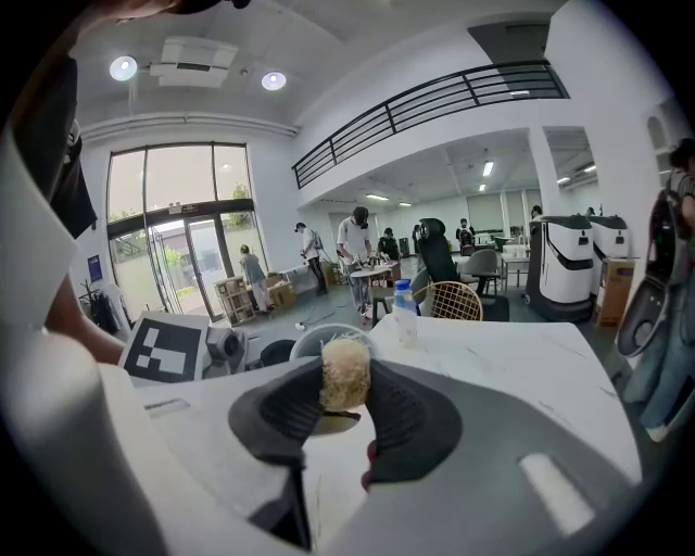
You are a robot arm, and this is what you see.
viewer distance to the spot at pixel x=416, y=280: 108.8 centimeters
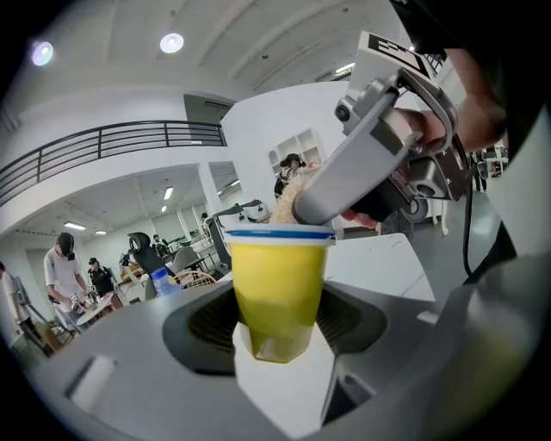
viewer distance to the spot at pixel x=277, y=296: 6.2 centimeters
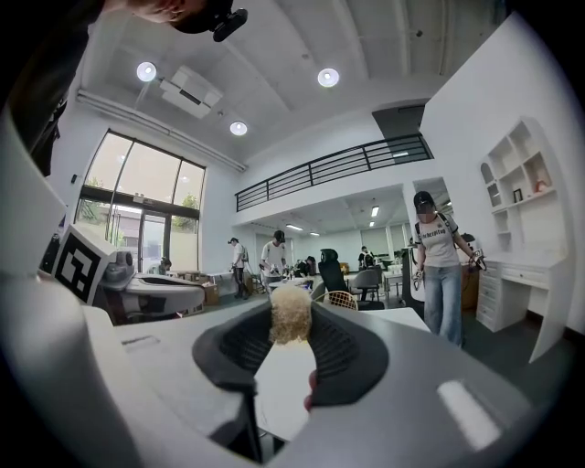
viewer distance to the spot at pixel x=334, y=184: 321.2 centimeters
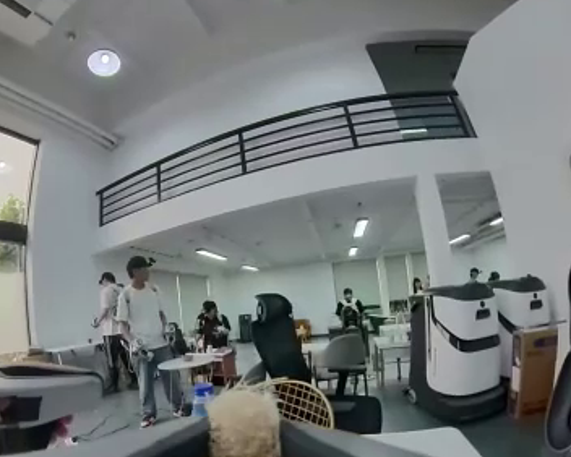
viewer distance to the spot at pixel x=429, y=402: 159.3 centimeters
